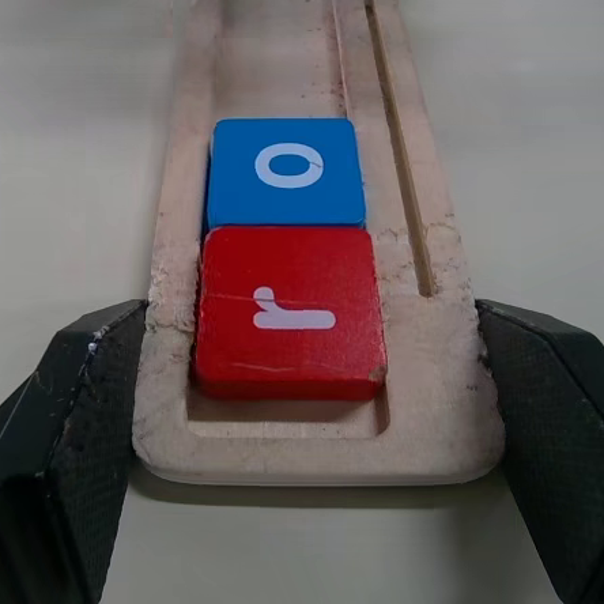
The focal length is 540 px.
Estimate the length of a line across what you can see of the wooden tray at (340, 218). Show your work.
Physical size ≈ 6.0 cm
Edges: (158, 218), (452, 218)
Apparent size = 452 - 158 = 294 px
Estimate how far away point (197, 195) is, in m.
0.11
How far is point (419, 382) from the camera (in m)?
0.09
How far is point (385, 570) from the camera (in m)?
0.08
